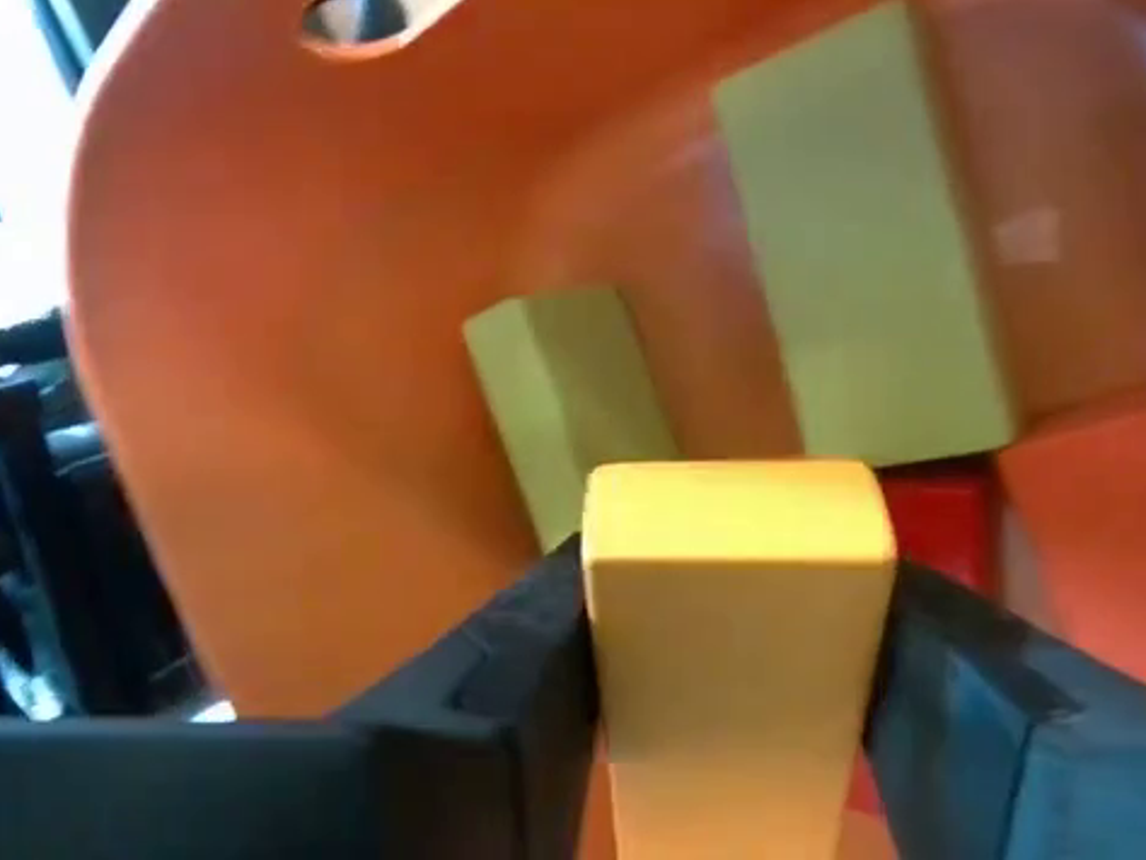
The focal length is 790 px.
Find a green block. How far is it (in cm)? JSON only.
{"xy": [861, 254], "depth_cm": 11.0}
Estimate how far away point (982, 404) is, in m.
0.11
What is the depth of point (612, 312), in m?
0.15
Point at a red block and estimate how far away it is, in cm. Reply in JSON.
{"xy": [1142, 484], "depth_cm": 10.5}
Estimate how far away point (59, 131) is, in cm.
23.0
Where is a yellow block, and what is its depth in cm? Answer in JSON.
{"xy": [738, 547], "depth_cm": 7.6}
